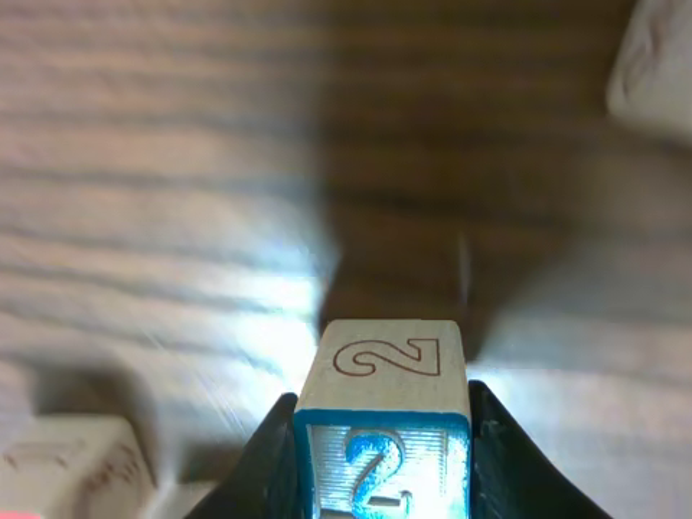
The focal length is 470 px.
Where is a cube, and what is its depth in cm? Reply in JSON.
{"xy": [382, 411], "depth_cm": 7.5}
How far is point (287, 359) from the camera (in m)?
0.110
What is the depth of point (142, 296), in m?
0.108
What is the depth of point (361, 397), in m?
0.078
